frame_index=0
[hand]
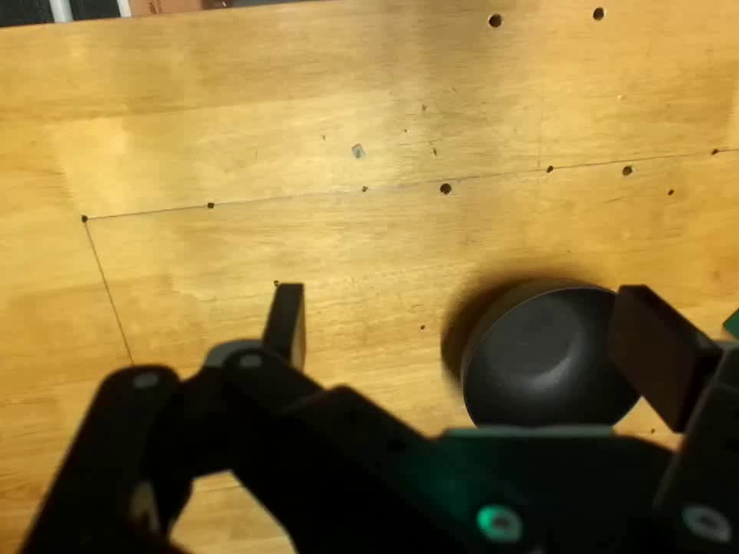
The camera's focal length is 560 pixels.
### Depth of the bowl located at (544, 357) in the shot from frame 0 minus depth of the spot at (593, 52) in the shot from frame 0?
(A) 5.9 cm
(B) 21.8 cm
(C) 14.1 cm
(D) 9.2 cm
D

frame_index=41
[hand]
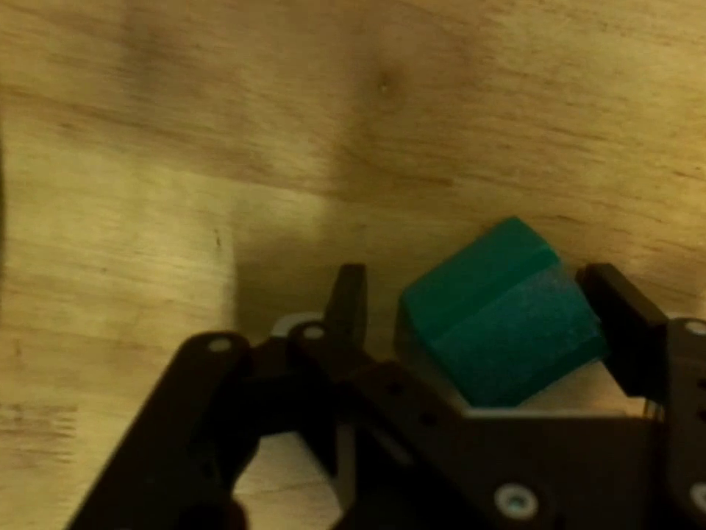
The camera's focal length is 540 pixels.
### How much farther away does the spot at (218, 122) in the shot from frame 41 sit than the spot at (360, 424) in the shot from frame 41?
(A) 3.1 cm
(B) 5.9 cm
B

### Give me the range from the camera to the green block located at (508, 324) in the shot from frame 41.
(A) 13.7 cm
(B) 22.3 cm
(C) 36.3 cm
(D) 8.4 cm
A

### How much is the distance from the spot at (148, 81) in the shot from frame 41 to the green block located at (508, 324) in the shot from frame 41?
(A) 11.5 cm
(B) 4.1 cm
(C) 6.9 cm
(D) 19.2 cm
A

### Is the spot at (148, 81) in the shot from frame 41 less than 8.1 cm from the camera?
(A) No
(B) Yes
A

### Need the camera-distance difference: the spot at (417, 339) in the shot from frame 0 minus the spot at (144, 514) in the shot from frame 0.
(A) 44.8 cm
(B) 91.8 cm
A

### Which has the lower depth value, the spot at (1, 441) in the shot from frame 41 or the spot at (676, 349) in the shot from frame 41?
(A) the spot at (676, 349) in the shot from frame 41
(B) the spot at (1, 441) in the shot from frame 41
A

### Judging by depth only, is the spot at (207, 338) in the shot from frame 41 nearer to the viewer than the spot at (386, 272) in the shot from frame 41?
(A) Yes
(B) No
A

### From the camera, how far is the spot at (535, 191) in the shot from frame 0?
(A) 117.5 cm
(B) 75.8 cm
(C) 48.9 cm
C

